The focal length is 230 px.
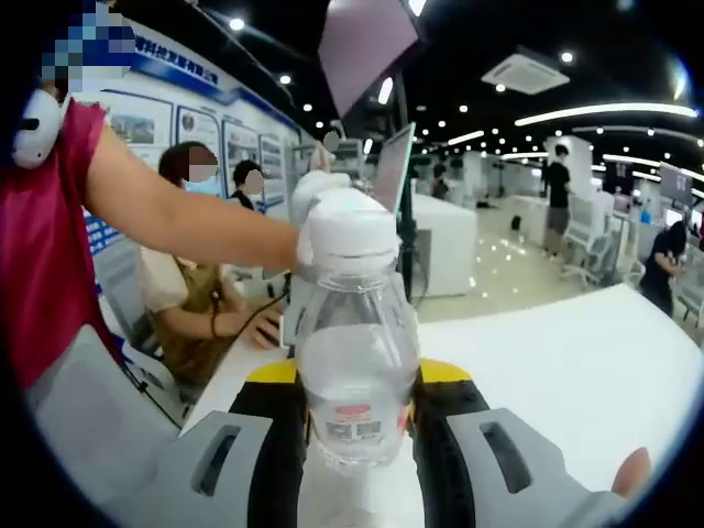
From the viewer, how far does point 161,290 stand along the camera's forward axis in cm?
41.3

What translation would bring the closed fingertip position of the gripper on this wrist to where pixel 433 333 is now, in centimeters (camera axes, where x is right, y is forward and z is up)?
(13.0, 27.0, -8.1)

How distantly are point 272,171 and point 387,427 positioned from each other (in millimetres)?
3918

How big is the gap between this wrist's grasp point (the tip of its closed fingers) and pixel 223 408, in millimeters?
277

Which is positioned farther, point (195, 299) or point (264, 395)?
point (195, 299)

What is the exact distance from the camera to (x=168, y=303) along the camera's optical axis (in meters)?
0.426

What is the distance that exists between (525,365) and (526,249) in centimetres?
371.9

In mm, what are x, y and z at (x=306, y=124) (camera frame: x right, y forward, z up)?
(-1111, 4440, 2955)

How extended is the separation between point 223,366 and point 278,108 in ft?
14.298

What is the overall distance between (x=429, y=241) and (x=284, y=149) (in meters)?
3.455

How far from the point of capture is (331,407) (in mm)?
79

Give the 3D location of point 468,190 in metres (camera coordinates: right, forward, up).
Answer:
(2.302, 4.324, 1.426)

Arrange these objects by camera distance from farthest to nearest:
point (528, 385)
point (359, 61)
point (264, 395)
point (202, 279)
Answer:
point (202, 279), point (359, 61), point (528, 385), point (264, 395)

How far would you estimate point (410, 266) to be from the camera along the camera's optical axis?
686mm

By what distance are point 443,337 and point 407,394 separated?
33.9cm

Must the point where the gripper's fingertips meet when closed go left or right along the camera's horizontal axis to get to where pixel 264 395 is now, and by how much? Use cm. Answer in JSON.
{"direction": "left", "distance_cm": 4.7}

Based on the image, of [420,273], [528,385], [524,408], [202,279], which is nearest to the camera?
[524,408]

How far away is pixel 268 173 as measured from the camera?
3329 mm

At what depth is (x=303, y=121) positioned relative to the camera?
14.285 feet

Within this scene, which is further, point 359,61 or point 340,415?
point 359,61

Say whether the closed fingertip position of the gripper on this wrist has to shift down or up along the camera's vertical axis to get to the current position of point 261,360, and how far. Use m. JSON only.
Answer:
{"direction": "down", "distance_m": 0.117}

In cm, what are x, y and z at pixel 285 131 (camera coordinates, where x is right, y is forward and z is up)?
(-137.9, 387.6, 246.9)

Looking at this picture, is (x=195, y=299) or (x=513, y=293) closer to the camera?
(x=195, y=299)

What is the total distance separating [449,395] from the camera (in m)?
0.075

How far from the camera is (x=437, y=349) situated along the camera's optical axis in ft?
1.172

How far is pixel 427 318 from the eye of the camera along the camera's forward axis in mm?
1721

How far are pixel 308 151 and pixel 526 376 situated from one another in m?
5.052
